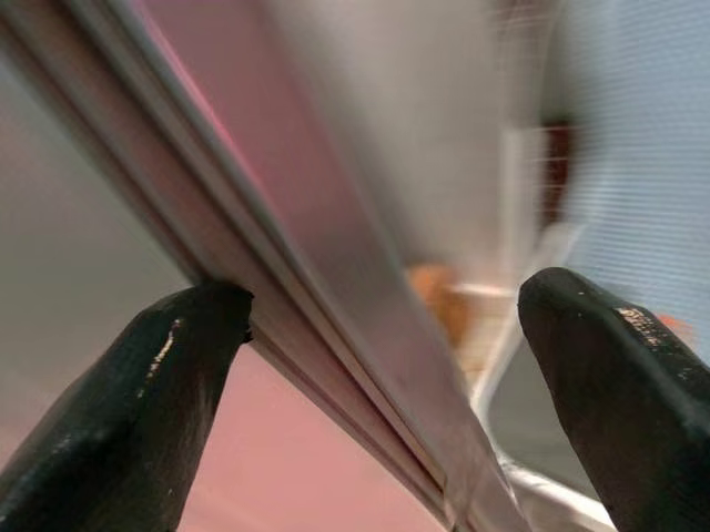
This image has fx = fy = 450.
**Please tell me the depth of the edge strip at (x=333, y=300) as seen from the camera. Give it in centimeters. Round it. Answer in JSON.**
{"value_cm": 10}

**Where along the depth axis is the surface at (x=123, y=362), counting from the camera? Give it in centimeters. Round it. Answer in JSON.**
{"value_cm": 6}

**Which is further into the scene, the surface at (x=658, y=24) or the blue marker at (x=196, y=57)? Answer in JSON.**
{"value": null}

